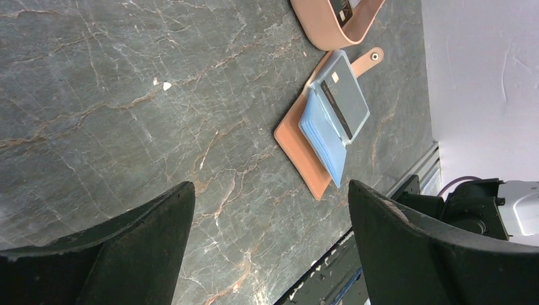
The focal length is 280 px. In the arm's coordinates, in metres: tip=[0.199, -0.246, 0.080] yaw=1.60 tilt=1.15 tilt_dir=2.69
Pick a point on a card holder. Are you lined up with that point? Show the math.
Card holder: at (294, 144)
Going straight down, the gripper lands at: (199, 183)
Gap right in the image: about 0.098 m
Gap up in the image: about 0.034 m
Image right, in the arm's axes = (cos(yaw), sin(yaw)) = (cos(1.60), sin(1.60)) = (-0.029, 1.000)
Image up, in the arm's axes = (-sin(yaw), cos(yaw)) = (-1.000, -0.029)
Move = gap right * image right + gap up * image up = 0.098 * (-0.029, 1.000) + 0.034 * (-1.000, -0.029) = (-0.037, 0.097) m
Target = tip + move = (0.199, -0.246) + (-0.037, 0.097) = (0.162, -0.149) m
Distance to move = sqrt((-0.037)^2 + 0.097^2) = 0.104 m
Lined up (within 0.02 m)? 0.104 >= 0.02, so no
